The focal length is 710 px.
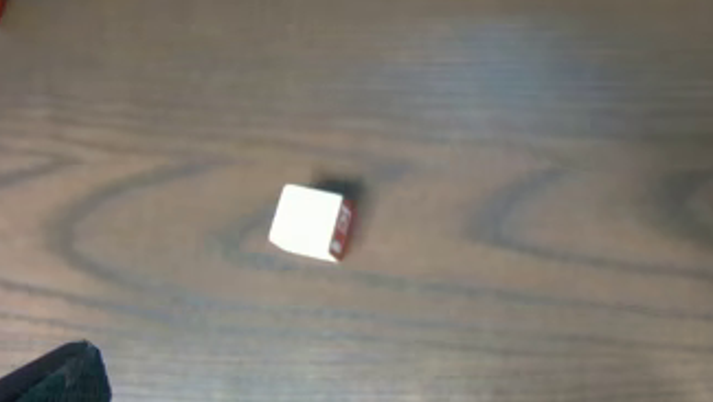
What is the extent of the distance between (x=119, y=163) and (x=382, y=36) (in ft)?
0.546

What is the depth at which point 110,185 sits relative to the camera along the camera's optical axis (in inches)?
16.55

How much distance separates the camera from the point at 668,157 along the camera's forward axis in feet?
1.183

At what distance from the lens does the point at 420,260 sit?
375mm

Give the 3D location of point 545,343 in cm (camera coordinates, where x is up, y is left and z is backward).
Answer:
(-7.1, -9.4, -35.2)

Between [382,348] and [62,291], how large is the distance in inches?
7.01

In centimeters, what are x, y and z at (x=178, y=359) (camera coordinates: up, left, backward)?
(-8.0, 8.9, -38.8)

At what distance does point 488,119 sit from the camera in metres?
0.386

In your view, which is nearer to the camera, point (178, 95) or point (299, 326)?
point (299, 326)

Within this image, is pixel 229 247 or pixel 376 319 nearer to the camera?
pixel 376 319

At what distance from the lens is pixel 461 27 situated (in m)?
0.402

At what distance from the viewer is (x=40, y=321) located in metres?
0.409

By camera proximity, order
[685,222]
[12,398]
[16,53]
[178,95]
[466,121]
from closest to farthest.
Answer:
[12,398] < [685,222] < [466,121] < [178,95] < [16,53]

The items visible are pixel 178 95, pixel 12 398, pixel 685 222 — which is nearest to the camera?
pixel 12 398

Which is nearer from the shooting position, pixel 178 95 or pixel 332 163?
pixel 332 163

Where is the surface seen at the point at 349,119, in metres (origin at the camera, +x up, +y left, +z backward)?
(0.046, 0.003, -0.402)

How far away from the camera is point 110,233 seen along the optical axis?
16.27 inches

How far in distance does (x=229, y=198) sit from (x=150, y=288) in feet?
0.204

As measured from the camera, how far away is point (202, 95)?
1.388 ft

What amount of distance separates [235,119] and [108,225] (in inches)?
3.53

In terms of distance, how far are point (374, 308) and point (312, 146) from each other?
0.315 ft

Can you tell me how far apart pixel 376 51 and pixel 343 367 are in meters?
0.175

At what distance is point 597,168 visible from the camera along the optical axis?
0.367m
